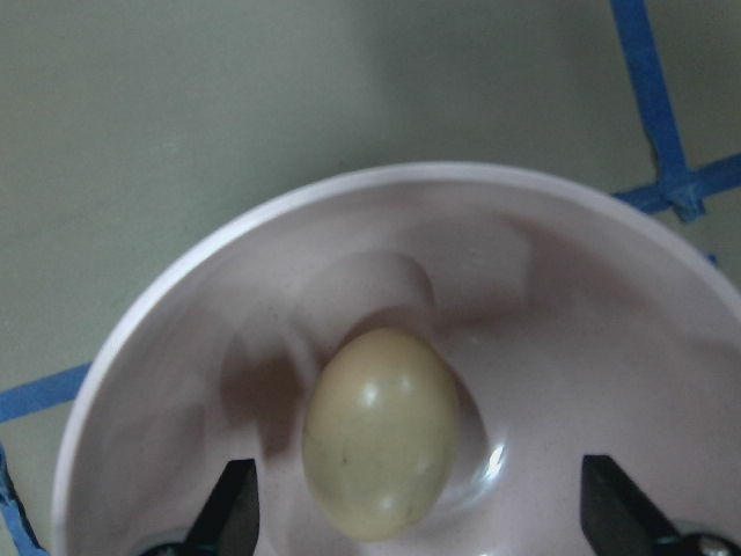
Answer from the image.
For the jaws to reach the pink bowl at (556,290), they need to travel 0.043m right, 0.054m up and 0.007m forward.
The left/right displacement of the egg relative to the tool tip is 0.011m left.
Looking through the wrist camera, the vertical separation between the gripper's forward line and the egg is 0.020m up.
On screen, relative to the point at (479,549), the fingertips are higher.
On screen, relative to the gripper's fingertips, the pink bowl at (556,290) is higher.
